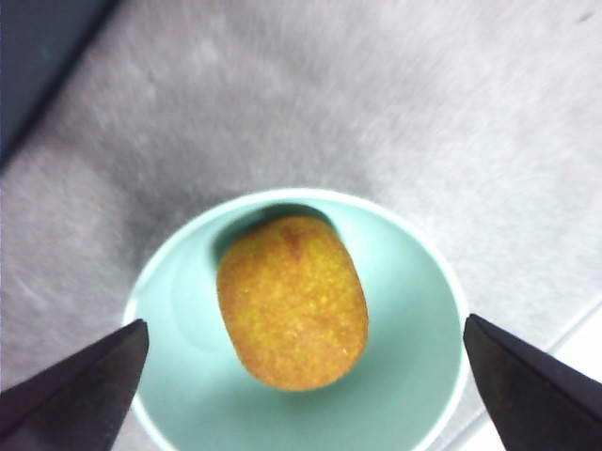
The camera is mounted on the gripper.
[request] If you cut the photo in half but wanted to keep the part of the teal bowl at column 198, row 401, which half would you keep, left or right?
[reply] left
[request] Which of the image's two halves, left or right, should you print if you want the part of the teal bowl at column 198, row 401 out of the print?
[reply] right
